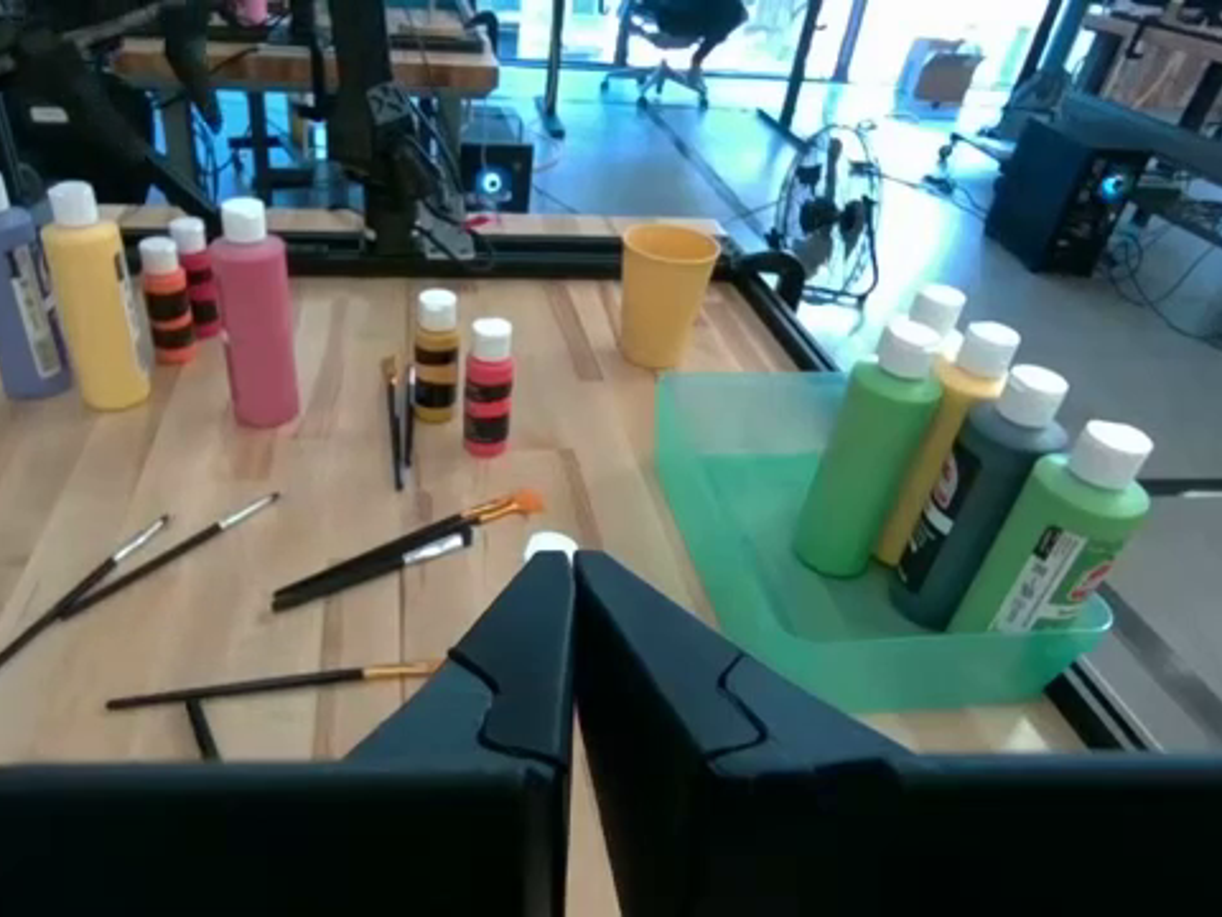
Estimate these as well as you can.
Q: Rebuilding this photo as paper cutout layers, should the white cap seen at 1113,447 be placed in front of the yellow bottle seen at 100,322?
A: Yes
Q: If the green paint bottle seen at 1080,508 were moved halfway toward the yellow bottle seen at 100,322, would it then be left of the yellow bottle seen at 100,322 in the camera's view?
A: No
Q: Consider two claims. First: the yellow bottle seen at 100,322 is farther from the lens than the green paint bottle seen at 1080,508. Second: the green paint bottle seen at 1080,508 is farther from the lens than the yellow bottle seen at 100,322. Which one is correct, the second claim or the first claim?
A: The first claim
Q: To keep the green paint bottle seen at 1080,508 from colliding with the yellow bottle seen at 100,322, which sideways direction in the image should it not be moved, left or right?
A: Left
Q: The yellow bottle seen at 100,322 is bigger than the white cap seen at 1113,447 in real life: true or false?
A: True
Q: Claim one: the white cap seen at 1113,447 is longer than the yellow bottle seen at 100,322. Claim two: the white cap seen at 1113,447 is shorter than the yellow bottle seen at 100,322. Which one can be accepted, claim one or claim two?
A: Claim two
